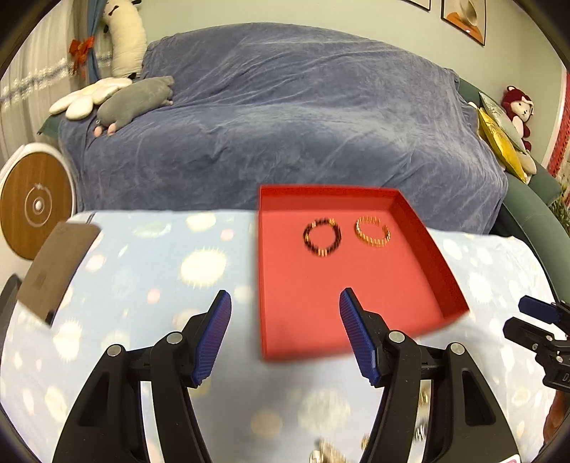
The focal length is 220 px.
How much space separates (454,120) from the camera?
853 millimetres

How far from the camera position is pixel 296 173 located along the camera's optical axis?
71.3cm

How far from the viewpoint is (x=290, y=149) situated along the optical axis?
0.68 meters

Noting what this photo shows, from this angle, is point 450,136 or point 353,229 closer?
point 353,229

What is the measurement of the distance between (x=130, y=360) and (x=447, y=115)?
58.29 inches

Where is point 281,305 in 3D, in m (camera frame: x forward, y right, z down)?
(0.245, -0.005, 0.076)

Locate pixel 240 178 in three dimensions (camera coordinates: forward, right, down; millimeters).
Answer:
(725, -157, -207)

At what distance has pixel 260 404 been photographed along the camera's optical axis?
0.17 meters

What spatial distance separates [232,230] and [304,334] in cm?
18.3

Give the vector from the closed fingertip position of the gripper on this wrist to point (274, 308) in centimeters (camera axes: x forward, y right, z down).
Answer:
(11.1, -1.3, 4.3)

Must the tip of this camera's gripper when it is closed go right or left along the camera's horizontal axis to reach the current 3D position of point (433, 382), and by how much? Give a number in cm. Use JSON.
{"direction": "right", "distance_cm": 5.8}

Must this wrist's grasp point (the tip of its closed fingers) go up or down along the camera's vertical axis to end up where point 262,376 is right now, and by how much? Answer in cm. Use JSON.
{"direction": "down", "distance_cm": 10.0}

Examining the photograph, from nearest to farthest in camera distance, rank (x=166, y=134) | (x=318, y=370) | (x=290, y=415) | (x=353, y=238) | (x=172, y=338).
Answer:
(x=172, y=338)
(x=290, y=415)
(x=318, y=370)
(x=353, y=238)
(x=166, y=134)

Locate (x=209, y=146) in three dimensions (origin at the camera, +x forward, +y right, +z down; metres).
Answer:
(0.663, -0.257, -0.312)

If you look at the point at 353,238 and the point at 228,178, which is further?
the point at 228,178

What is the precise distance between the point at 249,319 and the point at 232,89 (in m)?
1.06

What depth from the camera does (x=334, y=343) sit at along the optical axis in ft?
0.71

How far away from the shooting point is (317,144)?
667 mm

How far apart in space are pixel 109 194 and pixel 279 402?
1.00 metres

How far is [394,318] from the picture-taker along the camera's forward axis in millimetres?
236

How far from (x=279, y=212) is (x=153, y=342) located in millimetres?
263

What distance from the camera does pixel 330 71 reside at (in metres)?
0.83

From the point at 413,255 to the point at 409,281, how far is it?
54 millimetres

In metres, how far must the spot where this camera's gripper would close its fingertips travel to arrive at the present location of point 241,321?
0.12

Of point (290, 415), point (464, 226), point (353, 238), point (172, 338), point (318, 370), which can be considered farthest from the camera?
point (464, 226)

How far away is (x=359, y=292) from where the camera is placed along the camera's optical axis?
0.861 feet
